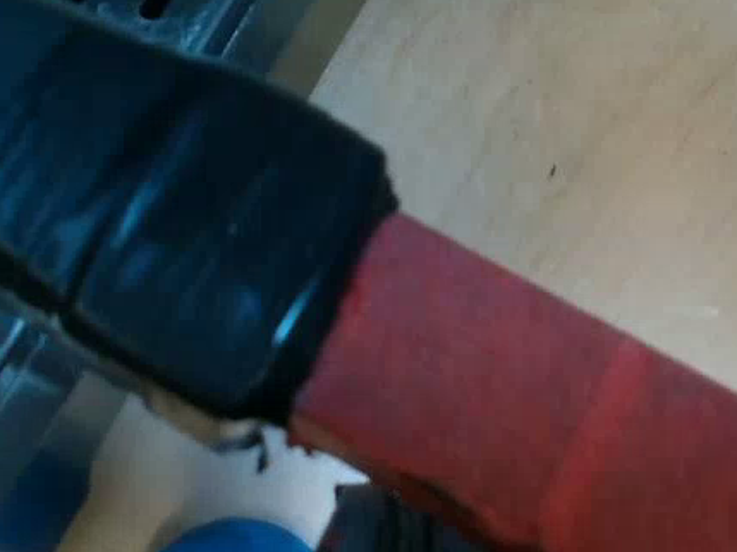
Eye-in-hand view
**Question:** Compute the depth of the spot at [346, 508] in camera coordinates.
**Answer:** Approximately 0.104 m

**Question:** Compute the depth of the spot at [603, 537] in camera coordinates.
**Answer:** Approximately 0.091 m

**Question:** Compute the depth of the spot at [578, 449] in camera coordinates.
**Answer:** Approximately 0.093 m

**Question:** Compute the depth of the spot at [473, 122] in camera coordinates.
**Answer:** Approximately 0.310 m

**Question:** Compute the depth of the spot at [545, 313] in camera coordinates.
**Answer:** Approximately 0.095 m

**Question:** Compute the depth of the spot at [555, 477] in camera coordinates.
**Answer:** Approximately 0.092 m

